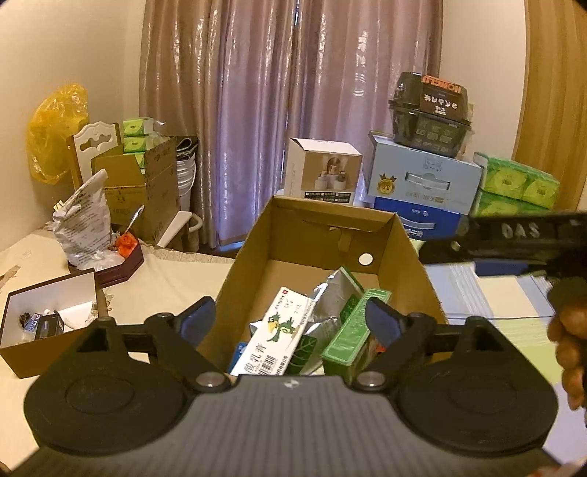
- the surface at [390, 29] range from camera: 1.15 m.
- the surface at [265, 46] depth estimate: 1.26 m.
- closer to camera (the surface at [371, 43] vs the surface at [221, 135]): The surface at [371, 43].
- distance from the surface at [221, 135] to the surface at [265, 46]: 0.60 m.
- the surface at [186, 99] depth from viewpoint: 1.48 m.
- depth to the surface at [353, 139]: 1.48 m.
